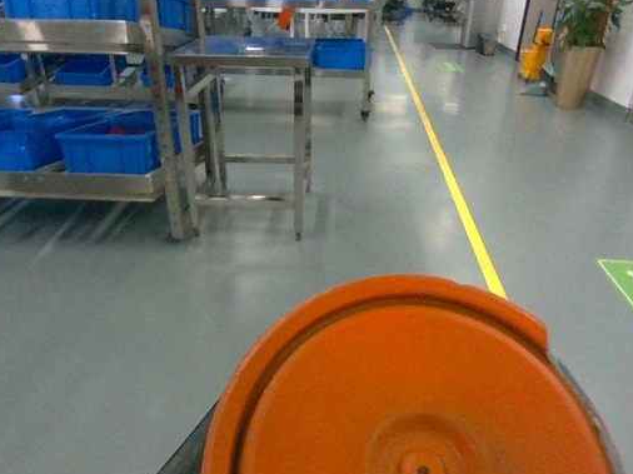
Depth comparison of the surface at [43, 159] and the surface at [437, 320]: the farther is the surface at [43, 159].
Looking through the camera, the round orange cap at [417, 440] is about 2.7 in away.
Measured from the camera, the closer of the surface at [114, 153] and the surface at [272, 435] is the surface at [272, 435].
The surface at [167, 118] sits 78.5 in from the camera.
